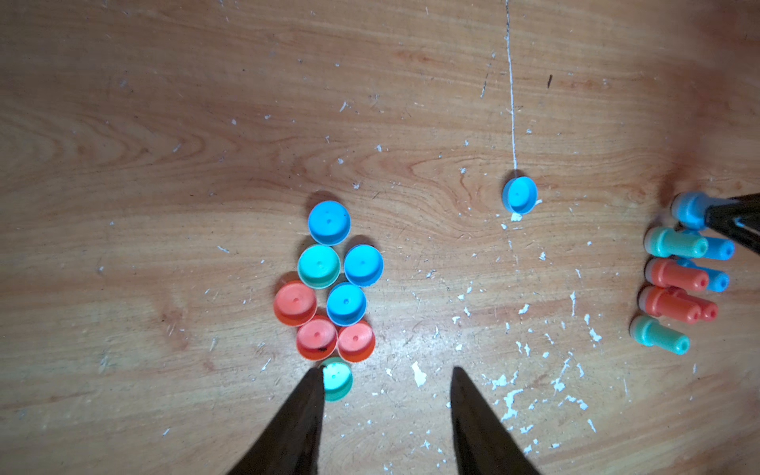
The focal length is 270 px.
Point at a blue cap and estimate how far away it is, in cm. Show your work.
Pixel: (328, 216)
Edges: (308, 223), (350, 223)
Size in the image = 350 - 308 = 42 px
Actual size ≈ 2.7 cm
Depth = focal length × actual size / size in the image = 270 × 2.7 / 42 = 17.4 cm
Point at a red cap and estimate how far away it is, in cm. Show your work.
Pixel: (297, 297)
Edges: (277, 293), (313, 316)
Size in the image = √((313 - 277)² + (316 - 293)²) = 43 px
Actual size ≈ 2.7 cm
Depth = focal length × actual size / size in the image = 270 × 2.7 / 43 = 17.0 cm
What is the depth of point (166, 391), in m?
0.161
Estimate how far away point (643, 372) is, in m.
0.274
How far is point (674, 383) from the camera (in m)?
0.290
